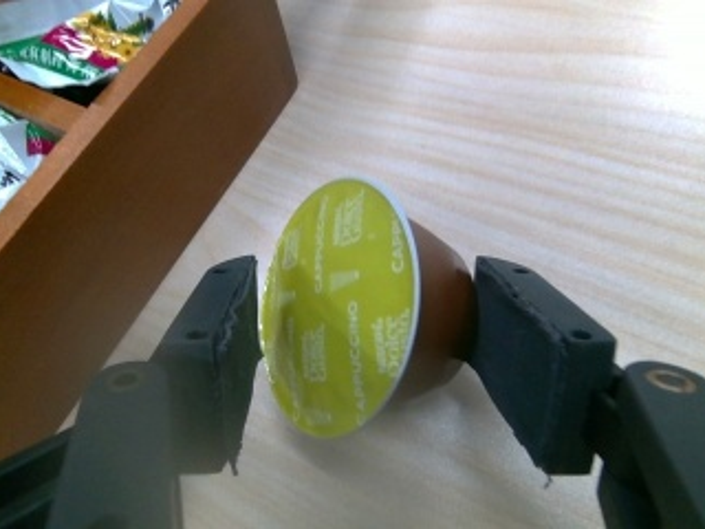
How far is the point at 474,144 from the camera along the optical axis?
0.500 feet

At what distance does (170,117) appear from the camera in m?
0.12

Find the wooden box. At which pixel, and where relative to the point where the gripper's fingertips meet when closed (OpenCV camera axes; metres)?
(78, 241), offset (-0.067, -0.012, -0.003)

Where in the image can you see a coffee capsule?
(342, 307)

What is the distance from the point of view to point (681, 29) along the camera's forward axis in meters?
0.16

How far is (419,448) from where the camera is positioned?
4.68 inches

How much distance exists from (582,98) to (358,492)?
135mm

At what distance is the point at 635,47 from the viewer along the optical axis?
6.34 inches

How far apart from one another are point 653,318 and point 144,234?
13.5cm

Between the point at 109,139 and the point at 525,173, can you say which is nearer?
the point at 109,139

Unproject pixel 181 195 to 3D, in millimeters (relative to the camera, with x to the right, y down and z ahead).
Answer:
(-50, -20, 137)

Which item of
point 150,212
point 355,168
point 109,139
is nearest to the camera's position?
point 109,139

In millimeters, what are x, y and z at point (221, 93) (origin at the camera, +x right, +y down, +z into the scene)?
(-38, -49, 136)

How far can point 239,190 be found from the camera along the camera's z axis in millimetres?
156

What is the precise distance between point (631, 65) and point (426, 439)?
134 millimetres

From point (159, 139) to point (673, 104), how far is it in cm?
15.0

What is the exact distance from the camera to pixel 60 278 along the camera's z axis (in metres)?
0.11

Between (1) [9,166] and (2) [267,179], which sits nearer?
(1) [9,166]

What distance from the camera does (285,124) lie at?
0.542 feet
